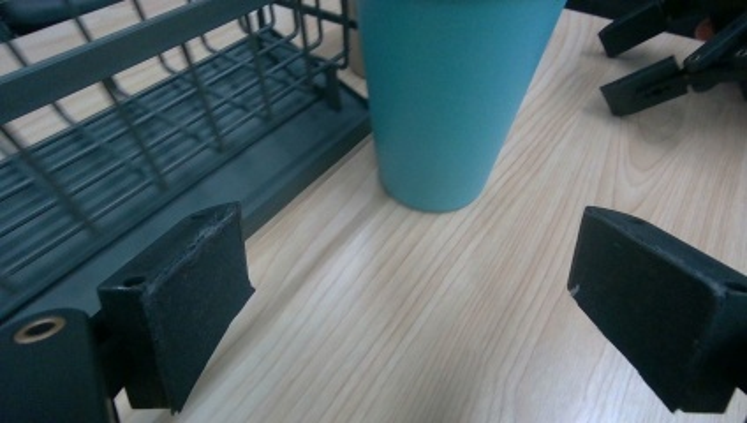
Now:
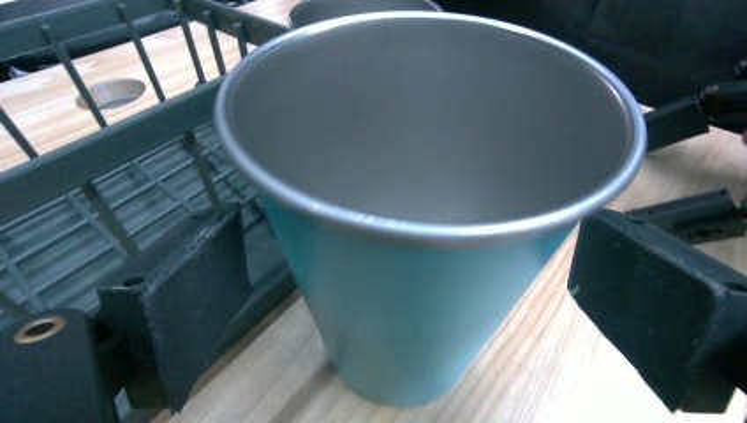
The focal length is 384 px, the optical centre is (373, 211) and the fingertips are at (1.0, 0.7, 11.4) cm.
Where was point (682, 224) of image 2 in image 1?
[642, 88]
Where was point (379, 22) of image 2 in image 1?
out of view
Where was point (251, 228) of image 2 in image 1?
[309, 106]
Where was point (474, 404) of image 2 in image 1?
[492, 210]
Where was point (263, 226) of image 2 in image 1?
[322, 103]
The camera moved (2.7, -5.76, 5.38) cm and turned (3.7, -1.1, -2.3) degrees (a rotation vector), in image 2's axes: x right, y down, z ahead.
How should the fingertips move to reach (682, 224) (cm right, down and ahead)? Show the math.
Match in image 1: (642, 88)
Lens distortion: small
With the camera's turn undone = (642, 88) rotated by (-3.7, 1.1, 2.3) degrees = (653, 124)
Disparity in y = 124 - 224 = -100 px
Pixels from centre = 124 - 211 = -87 px
Depth = (focal length * move down - pixels from centre * move ahead) / disparity = (384 * (-5.76) - (-87) * 5.38) / (-100) = (-2211.84 - (-468.06)) / (-100) = -1743.78 / (-100) = 17.4 cm
Right of the camera ~ 14.2 cm
Down from the camera ~ 0.6 cm
Offset = (right, down, depth) - fingertips = (14.2, 0.6, 17.4) - (1.0, 0.7, 11.4) = (13.2, -0.1, 6.0) cm
Between the fingers? no
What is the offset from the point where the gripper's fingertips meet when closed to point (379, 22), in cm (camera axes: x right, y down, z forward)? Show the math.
Match in image 1: out of view, so can't triangulate
Estimated depth ~ 10.1 cm
Right of the camera = (x - centre x) * depth / focal length = (379 - 373) * 10.1 / 384 = 0.2 cm
Down from the camera = (y - centre y) * depth / focal length = (22 - 211) * 10.1 / 384 = -5.0 cm
Offset = (right, down, depth) - fingertips = (0.2, -5.0, 10.1) - (1.0, 0.7, 11.4) = (-0.8, -5.7, -1.3) cm
Between the fingers? no
